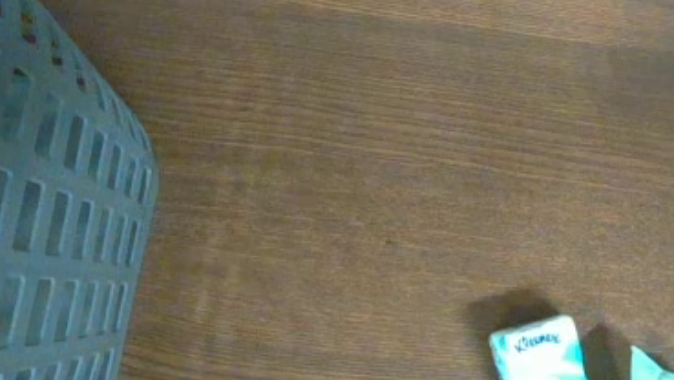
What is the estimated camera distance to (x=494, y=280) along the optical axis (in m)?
0.383

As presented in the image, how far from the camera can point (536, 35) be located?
1.364 ft

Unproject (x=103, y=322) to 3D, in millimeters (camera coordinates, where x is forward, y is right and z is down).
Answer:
(359, -131, 76)

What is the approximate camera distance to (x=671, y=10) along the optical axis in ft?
1.335

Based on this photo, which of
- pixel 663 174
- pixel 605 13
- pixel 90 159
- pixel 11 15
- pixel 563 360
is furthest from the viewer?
pixel 605 13

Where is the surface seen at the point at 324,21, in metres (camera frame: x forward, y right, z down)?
(0.437, -0.007, -0.121)

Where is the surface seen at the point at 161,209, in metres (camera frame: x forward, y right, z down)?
(0.422, -0.115, 0.013)

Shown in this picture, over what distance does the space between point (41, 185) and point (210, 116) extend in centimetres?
17.9

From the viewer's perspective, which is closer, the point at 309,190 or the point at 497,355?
the point at 497,355

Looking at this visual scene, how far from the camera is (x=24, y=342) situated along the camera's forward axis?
0.270 meters

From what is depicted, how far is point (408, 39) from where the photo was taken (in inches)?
16.80

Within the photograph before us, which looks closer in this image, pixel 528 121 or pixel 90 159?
pixel 90 159

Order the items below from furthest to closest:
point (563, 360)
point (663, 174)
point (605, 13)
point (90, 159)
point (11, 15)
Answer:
point (605, 13), point (663, 174), point (563, 360), point (90, 159), point (11, 15)

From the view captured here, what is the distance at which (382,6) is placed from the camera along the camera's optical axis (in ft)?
1.426

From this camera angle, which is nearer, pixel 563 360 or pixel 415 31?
pixel 563 360

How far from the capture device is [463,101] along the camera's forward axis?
0.412m

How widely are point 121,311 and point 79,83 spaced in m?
0.160

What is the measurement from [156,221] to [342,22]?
0.189 metres

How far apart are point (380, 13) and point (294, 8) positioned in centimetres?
6.2

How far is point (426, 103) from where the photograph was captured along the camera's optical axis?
16.34 inches

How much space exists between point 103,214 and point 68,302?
50mm

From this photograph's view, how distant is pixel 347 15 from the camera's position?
1.431 feet

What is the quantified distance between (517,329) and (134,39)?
1.093 feet
